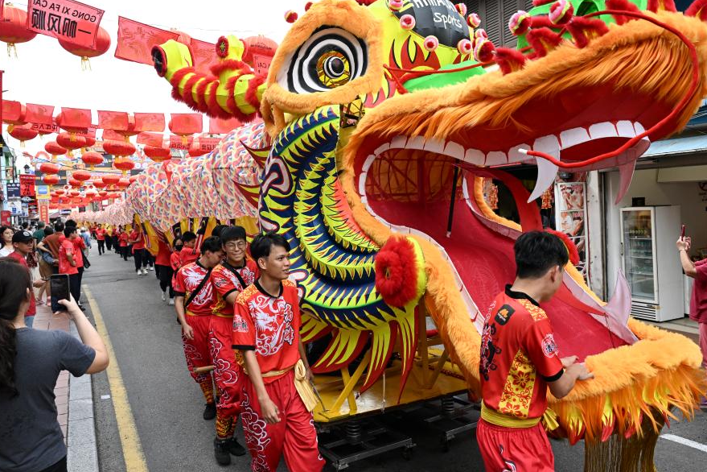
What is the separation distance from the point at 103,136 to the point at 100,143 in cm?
322

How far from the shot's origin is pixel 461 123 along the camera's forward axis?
2.57 m

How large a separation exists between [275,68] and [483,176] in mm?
1539

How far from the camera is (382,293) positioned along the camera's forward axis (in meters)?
3.03

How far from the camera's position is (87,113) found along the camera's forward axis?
37.6 feet

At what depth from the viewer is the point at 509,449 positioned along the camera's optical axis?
7.14 ft

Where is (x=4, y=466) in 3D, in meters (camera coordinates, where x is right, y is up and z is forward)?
(-1.23, -0.81, 2.05)

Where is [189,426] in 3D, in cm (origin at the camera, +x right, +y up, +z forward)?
(-130, -151, 461)

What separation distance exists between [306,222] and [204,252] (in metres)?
1.07

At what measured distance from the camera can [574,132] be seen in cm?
238

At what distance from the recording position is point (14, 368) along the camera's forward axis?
6.67ft

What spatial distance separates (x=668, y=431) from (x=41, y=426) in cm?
415

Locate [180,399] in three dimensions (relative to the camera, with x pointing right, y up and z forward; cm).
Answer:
(-156, -148, 525)

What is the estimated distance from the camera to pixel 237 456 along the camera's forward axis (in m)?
4.00

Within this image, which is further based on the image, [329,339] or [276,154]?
[329,339]

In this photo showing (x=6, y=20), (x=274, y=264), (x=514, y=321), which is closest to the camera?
(x=514, y=321)

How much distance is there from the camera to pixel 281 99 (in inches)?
147

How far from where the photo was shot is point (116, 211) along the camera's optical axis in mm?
19163

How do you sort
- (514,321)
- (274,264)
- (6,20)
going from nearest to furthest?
(514,321), (274,264), (6,20)

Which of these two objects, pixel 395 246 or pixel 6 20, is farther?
pixel 6 20

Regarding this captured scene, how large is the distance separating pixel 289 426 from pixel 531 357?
1355mm

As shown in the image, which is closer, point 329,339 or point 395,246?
point 395,246

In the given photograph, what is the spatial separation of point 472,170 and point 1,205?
134 feet
